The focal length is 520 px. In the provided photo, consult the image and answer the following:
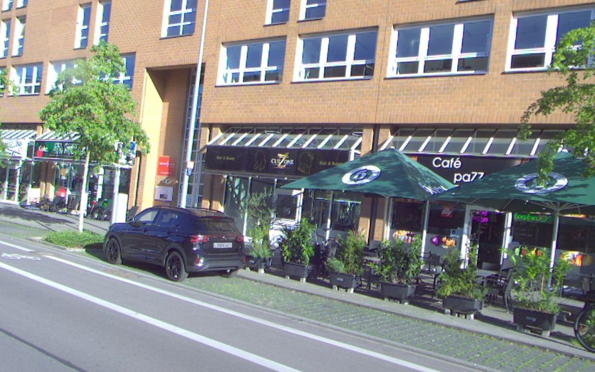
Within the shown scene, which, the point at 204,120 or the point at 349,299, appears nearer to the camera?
the point at 349,299

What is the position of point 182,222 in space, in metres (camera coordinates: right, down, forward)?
(-2.54, 0.78, 11.51)

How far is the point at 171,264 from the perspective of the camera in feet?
38.0

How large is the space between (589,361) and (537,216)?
8.87m

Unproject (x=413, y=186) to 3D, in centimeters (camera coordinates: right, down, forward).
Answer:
(255, 1, 1145)

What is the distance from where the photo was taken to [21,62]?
30943mm

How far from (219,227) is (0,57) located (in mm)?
27737

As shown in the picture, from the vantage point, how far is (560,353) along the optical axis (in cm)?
804

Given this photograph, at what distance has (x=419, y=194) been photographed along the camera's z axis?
11120 mm

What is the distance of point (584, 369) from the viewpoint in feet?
24.0

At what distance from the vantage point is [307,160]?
742 inches

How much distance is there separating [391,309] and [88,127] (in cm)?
1047

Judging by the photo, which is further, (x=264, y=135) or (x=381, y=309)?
(x=264, y=135)

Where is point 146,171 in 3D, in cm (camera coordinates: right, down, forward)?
(-726, -65, 2532)

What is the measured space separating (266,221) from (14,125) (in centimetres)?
2459

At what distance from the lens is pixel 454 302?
994 centimetres

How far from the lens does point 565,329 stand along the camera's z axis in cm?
967

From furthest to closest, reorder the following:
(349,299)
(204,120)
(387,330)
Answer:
1. (204,120)
2. (349,299)
3. (387,330)

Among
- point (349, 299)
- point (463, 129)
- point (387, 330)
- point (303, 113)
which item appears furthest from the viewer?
point (303, 113)

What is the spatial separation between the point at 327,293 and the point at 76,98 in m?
10.4

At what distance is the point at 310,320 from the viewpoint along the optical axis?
882 cm

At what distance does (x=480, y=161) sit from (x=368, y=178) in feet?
15.8
